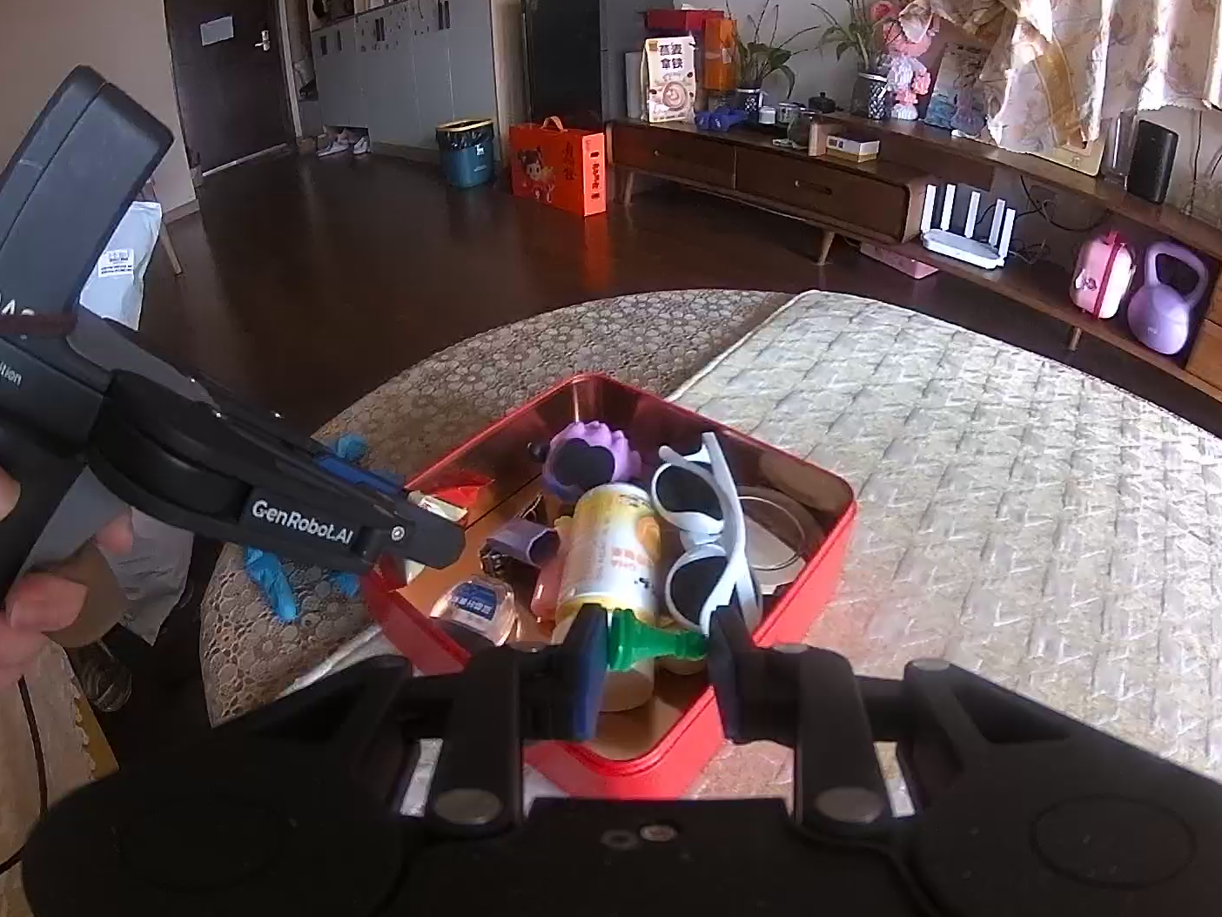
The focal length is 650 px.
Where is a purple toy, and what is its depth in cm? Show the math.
Location: (589, 457)
Endpoints: (543, 473), (627, 442)
Span in pixels = sqrt((627 - 543)**2 + (473 - 442)**2) = 90 px
True span ~ 4.8 cm
Distance = focal length * true span / span in pixels = 650 * 4.8 / 90 = 34.7 cm
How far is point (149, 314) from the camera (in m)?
1.91
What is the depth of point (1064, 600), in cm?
32.1
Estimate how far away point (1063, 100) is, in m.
1.25
